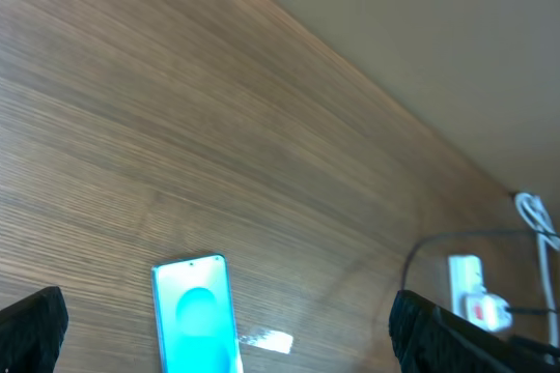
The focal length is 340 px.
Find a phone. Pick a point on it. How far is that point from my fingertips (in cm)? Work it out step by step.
Where the fingertips would meet: at (230, 306), depth ≈ 9.5 cm
Phone: at (195, 316), depth ≈ 29.1 cm
Forward = object depth - fingertip depth = 29.1 - 9.5 = 19.6 cm
Right of the fingertips ≈ -3.3 cm
Down from the fingertips ≈ 7.8 cm
Total distance = sqrt(forward^2 + right^2 + down^2) = sqrt(19.6^2 + (-3.3)^2 + 7.8^2) = 21.4 cm
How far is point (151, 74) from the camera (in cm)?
32.0
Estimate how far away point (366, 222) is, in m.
0.437
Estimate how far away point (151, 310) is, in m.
0.282
